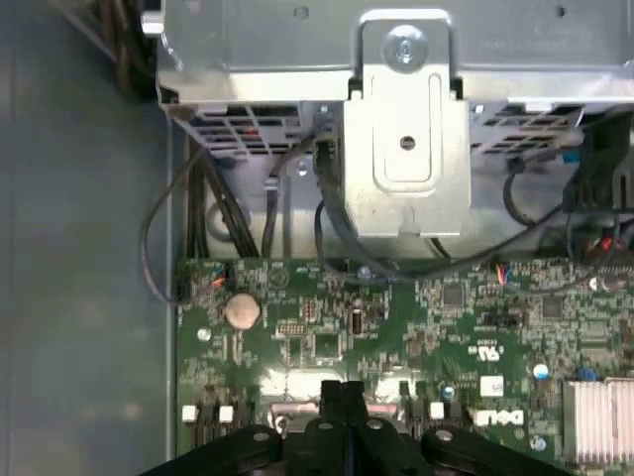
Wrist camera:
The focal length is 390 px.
Relative to the green motherboard at pixel x=396, y=327, is the round coin battery on the left or the right in the image?
A) right B) left
B
In terms of width, is the round coin battery smaller than 10 mm?
A) Yes B) No
B
